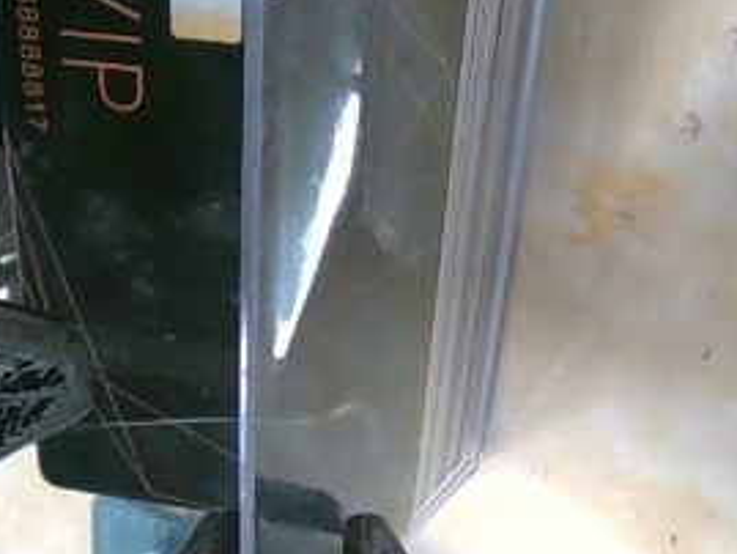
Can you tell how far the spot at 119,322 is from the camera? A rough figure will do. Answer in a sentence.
Along the camera's viewing axis, the spot at 119,322 is 155 millimeters out.

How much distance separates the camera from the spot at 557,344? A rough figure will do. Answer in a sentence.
In camera coordinates, the spot at 557,344 has a depth of 170 millimeters.

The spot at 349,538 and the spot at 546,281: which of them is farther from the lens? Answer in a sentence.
In this photo, of the spot at 349,538 and the spot at 546,281, the more distant one is the spot at 546,281.

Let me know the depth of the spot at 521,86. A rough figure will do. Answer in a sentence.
The spot at 521,86 has a depth from the camera of 157 millimeters.

